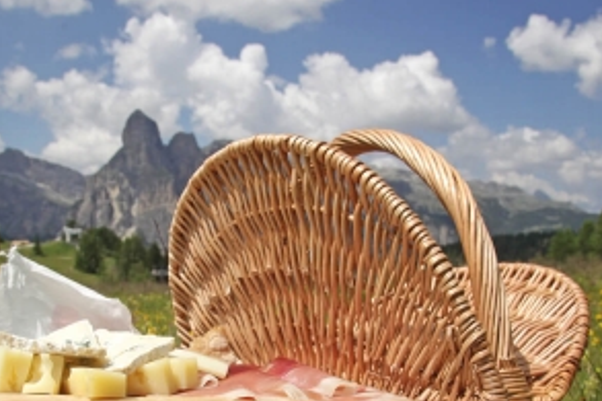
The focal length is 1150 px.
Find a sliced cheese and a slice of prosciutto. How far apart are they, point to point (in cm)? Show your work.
Sliced cheese: at (56, 342), depth ≈ 77.1 cm
Slice of prosciutto: at (292, 387), depth ≈ 76.6 cm
Gap in the image plane ≈ 16.2 cm
Depth gap = 77.1 − 76.6 = 0.5 cm
Distance = √(gap in the image plane² + depth gap²) = √(16.2² + 0.5²) = 16.2 cm
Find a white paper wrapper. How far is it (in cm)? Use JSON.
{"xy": [46, 303], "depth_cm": 93.4}
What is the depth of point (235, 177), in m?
0.998
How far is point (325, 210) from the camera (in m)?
0.892
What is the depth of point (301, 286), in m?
0.975
